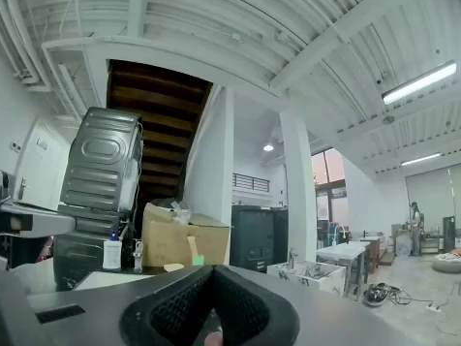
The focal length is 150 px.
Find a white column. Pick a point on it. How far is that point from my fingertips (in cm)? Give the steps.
Where the fingertips would meet: pixel (205, 261), depth ≈ 10.7 cm
White column: pixel (302, 198), depth ≈ 142.0 cm
Forward = object depth - fingertip depth = 142.0 - 10.7 = 131.3 cm
Right of the fingertips ≈ 94.7 cm
Down from the fingertips ≈ 0.2 cm
Distance = sqrt(forward^2 + right^2 + down^2) = sqrt(131.3^2 + 94.7^2 + 0.2^2) = 161.9 cm
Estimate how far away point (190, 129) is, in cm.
201.1
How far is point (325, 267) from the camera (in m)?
0.965
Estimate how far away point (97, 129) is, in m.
0.949
